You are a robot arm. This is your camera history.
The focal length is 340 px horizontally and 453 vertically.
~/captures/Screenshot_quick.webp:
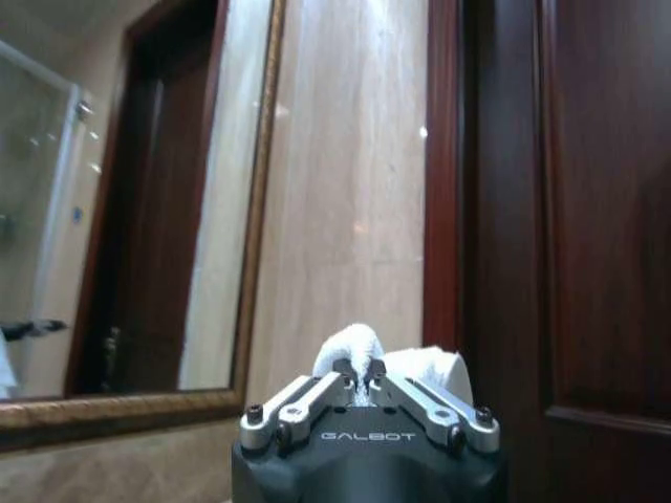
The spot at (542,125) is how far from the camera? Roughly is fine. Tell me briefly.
Close to 26 in.

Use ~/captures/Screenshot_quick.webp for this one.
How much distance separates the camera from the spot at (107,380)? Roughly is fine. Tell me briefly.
It's roughly 48 in from the lens.

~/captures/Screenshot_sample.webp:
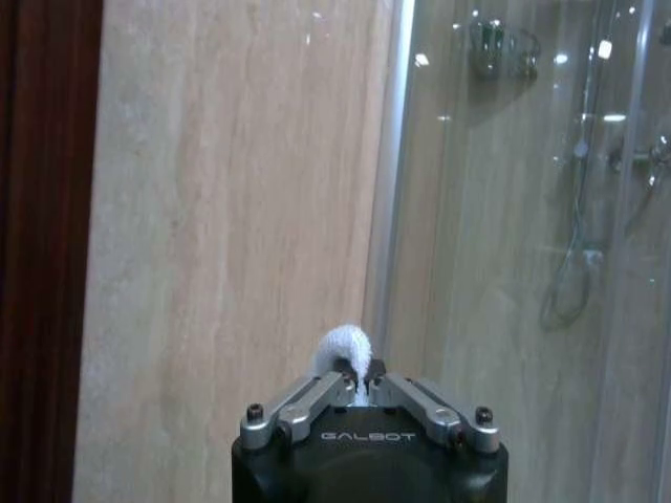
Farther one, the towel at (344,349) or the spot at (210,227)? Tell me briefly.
Probably the spot at (210,227).

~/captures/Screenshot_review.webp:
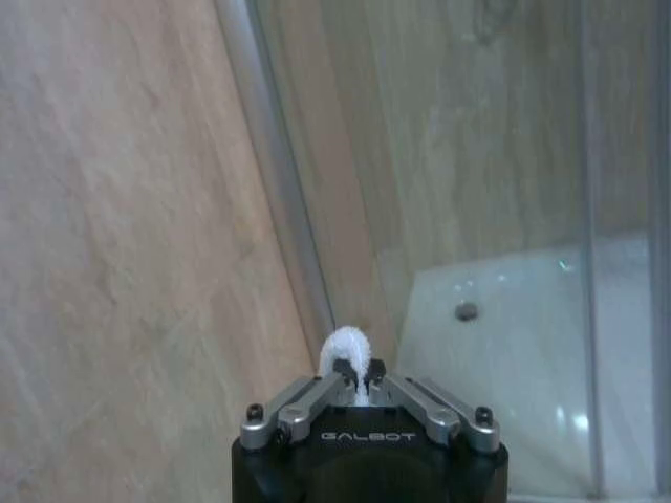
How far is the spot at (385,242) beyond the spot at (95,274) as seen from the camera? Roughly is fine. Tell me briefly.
7 in behind.

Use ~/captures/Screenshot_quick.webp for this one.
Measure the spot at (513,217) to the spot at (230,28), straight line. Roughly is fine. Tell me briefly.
My estimate is 37 in.

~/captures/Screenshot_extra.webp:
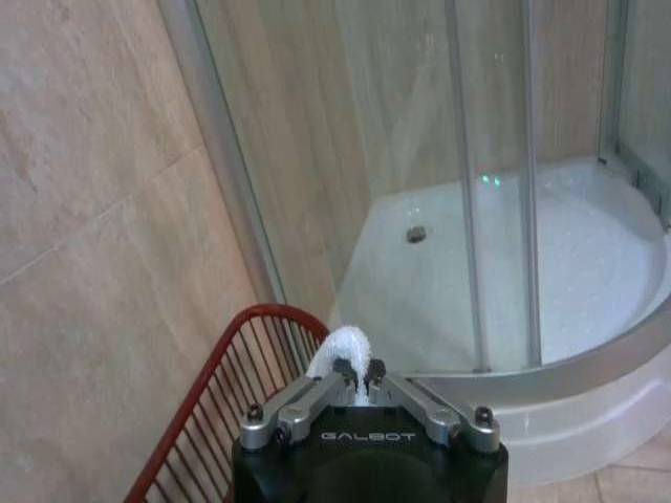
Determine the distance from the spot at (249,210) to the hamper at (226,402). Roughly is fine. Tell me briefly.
Roughly 8 in in a straight line.

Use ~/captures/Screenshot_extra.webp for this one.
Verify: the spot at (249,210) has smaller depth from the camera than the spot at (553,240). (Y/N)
Y

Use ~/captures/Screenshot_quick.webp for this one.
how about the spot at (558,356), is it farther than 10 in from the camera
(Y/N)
Y

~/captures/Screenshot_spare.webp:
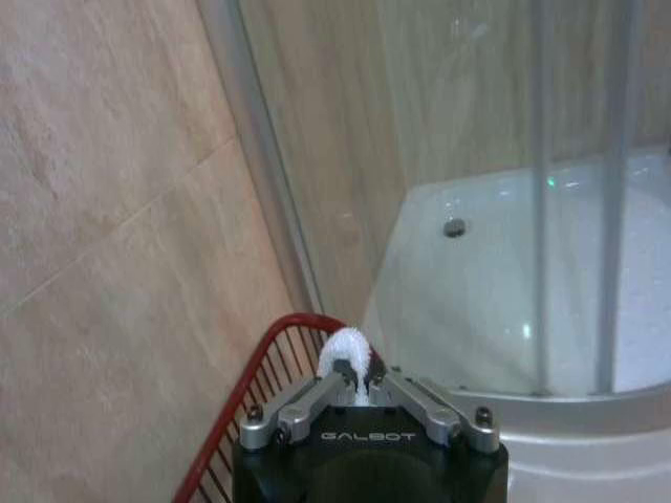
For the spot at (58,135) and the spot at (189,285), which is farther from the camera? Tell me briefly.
That's the spot at (189,285).

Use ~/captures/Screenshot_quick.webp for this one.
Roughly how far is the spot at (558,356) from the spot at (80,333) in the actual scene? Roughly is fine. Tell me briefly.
About 57 in, straight-line.

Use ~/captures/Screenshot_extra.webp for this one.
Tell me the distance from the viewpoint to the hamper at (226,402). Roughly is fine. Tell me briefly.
The depth is 18 in.

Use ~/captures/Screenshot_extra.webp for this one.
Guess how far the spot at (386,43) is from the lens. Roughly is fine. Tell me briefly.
It's roughly 15 in from the lens.

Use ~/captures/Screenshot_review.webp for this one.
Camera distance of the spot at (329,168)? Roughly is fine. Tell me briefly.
The camera is 16 in from the spot at (329,168).

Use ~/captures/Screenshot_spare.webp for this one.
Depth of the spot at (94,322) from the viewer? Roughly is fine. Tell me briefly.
Around 11 in.

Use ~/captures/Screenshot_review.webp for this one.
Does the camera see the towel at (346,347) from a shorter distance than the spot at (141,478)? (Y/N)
Y

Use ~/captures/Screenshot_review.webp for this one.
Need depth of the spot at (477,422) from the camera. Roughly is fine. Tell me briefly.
I'd estimate 5 in.

